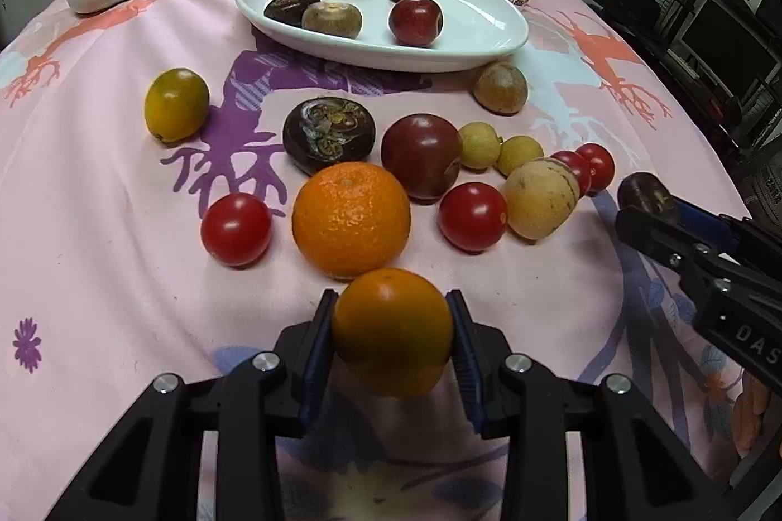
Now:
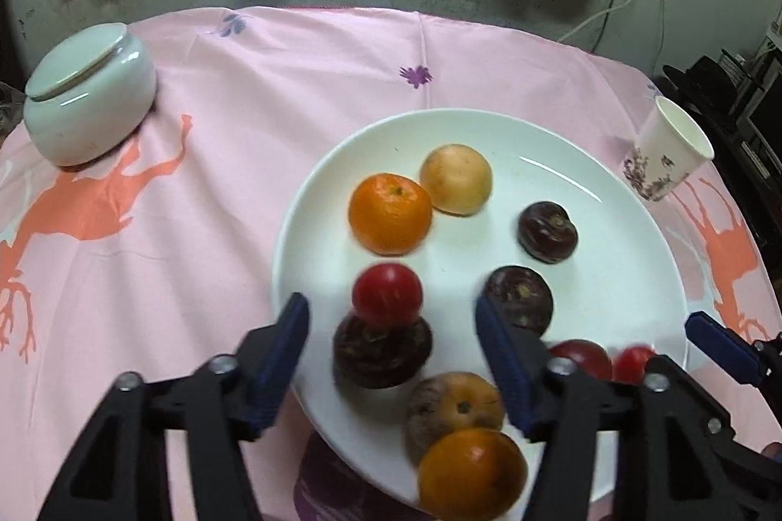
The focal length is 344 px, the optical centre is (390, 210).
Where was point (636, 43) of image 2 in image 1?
out of view
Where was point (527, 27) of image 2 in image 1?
out of view
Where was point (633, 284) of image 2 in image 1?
[485, 24]
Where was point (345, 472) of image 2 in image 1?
[262, 63]
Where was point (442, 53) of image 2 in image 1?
out of view
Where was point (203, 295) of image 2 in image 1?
[191, 22]
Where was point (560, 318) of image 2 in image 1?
hidden
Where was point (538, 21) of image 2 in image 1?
out of view
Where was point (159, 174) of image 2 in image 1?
out of view
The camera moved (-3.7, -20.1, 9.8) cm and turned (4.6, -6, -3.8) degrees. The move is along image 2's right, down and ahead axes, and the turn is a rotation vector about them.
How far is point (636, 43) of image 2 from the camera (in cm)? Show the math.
Same point in image 1: out of view, so can't triangulate
Depth by eye: about 79.6 cm
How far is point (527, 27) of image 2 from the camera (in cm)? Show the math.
Same point in image 1: out of view, so can't triangulate
Depth by eye: about 82.4 cm
